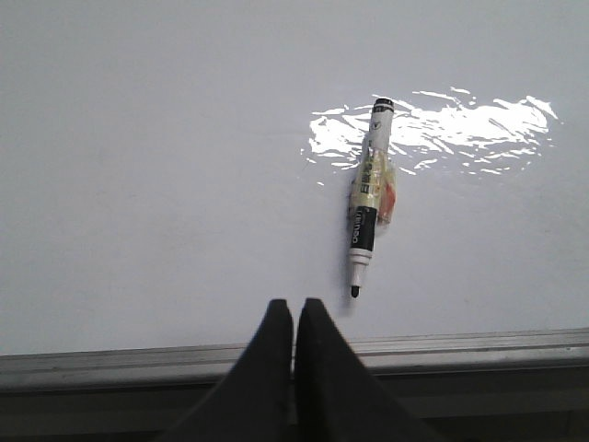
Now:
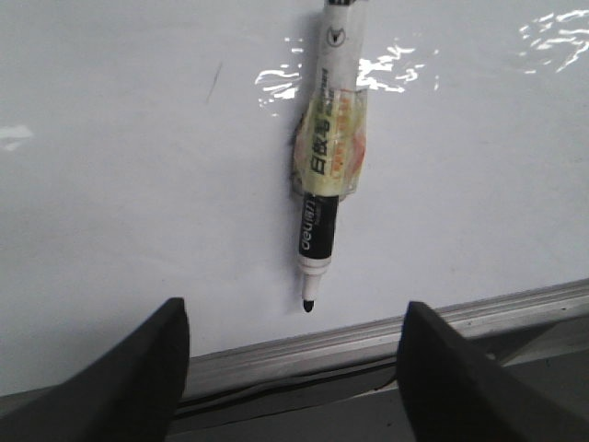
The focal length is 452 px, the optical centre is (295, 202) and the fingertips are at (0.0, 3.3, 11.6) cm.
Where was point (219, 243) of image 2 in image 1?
[297, 253]
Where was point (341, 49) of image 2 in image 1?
[379, 130]
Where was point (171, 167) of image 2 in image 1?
[276, 201]
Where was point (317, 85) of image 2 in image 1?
[366, 150]
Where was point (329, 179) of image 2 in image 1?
[371, 197]
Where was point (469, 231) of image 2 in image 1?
[475, 271]
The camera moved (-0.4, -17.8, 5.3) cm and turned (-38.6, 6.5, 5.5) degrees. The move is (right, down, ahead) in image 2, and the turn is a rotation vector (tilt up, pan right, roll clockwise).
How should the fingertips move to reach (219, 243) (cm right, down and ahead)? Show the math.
Same point in image 1: (297, 253)
Lens distortion: small
Without the rotation = (297, 253) rotated by (38.6, -6.5, -5.5) degrees = (228, -80)
Parallax in y = -80 - 243 = -323 px
Pixels from centre = -80 - 202 = -282 px
Depth = (focal length * move down - pixels from centre * move ahead) / parallax = (452 * (-17.8) - (-282) * 5.3) / (-323) = (-8045.6 - (-1494.6)) / (-323) = -6551 / (-323) = 20.3 cm
Right of the camera = (x - centre x) * depth / focal length = (219 - 295) * 20.3 / 452 = -3.4 cm
Down from the camera = (y - centre y) * depth / focal length = (243 - 202) * 20.3 / 452 = 1.8 cm
Offset = (right, down, depth) - fingertips = (-3.4, 1.8, 20.3) - (0.0, 3.3, 11.6) = (-3.4, -1.5, 8.7) cm
If I closed now, would that point be between the fingertips? no
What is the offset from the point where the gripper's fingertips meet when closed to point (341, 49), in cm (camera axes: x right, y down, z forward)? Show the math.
Same point in image 1: (379, 130)
Lens distortion: small
Without the rotation = (379, 130) rotated by (38.6, -6.5, -5.5) degrees = (321, -298)
Parallax in y = -298 - 49 = -347 px
Pixels from centre = -298 - 202 = -500 px
Depth = (focal length * move down - pixels from centre * move ahead) / parallax = (452 * (-17.8) - (-500) * 5.3) / (-347) = (-8045.6 - (-2650)) / (-347) = -5395.6 / (-347) = 15.5 cm
Right of the camera = (x - centre x) * depth / focal length = (341 - 295) * 15.5 / 452 = 1.6 cm
Down from the camera = (y - centre y) * depth / focal length = (49 - 202) * 15.5 / 452 = -5.2 cm
Offset = (right, down, depth) - fingertips = (1.6, -5.2, 15.5) - (0.0, 3.3, 11.6) = (1.6, -8.5, 3.9) cm
If I closed now, would that point be between the fingertips? no
